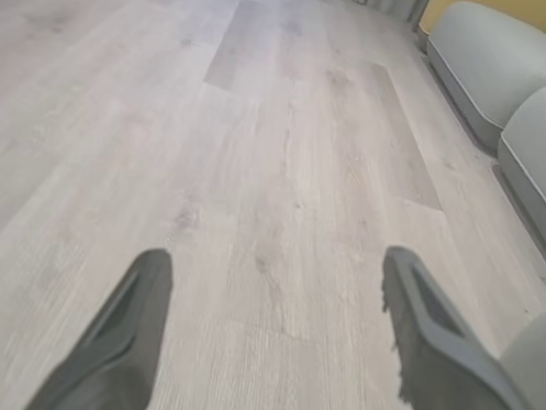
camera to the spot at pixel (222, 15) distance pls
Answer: 2137 mm
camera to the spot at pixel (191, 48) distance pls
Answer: 1742 mm
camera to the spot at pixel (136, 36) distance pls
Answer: 1661 mm
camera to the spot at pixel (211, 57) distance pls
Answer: 1732 mm
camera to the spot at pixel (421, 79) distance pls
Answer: 2398 mm
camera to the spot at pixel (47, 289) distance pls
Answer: 784 mm
